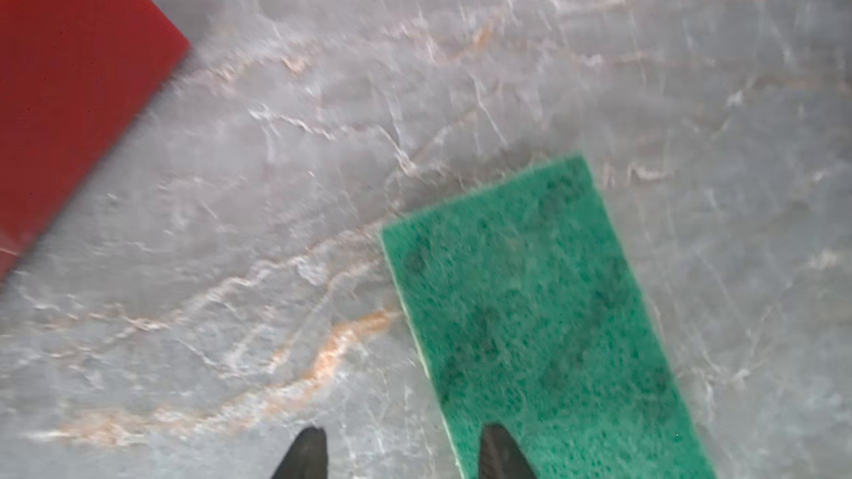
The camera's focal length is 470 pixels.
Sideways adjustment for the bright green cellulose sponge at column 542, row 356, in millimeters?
Right by 40 mm.
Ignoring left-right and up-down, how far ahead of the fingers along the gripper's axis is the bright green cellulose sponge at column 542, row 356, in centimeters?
3.9 cm.
